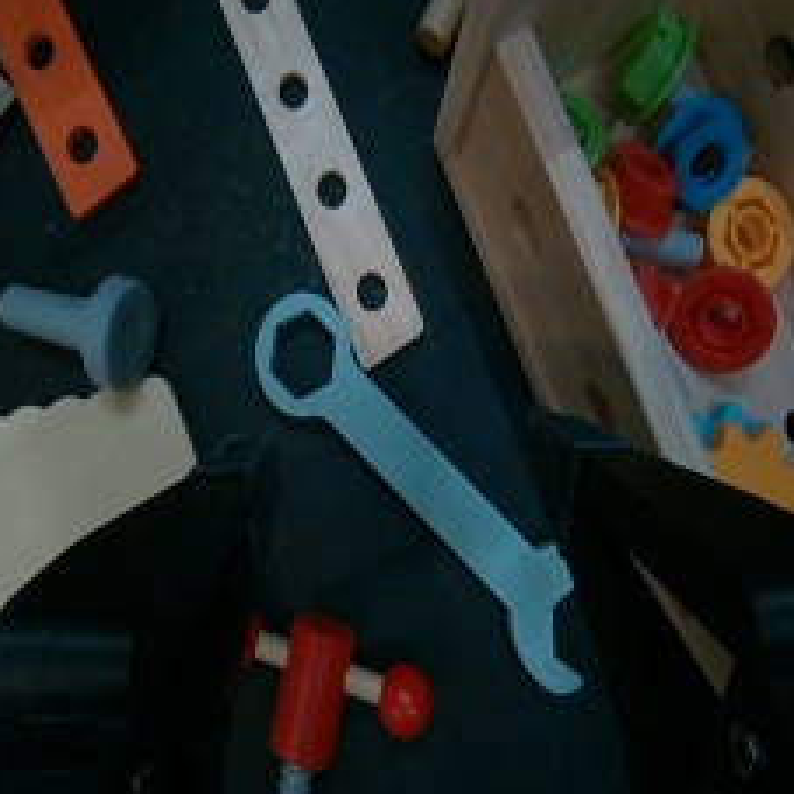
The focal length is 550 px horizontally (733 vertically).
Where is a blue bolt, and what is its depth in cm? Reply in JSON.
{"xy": [78, 327], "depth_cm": 19.3}
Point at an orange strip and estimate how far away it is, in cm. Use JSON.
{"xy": [54, 78], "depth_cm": 22.2}
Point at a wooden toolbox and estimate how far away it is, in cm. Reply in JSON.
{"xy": [522, 176], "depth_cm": 17.0}
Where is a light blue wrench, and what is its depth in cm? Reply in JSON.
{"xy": [417, 477], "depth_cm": 21.1}
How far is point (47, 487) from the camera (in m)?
0.211
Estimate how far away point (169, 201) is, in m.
0.222
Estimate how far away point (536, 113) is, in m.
0.156
